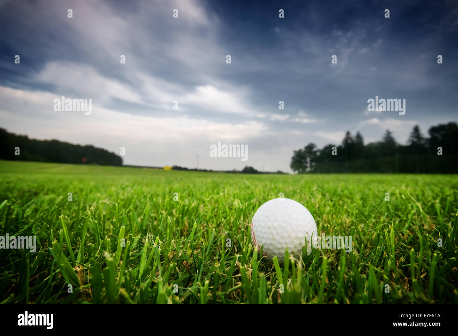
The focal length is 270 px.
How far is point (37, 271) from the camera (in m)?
0.150
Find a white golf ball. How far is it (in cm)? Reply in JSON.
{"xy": [282, 228], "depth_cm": 17.0}
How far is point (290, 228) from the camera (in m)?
0.170
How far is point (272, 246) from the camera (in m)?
0.165
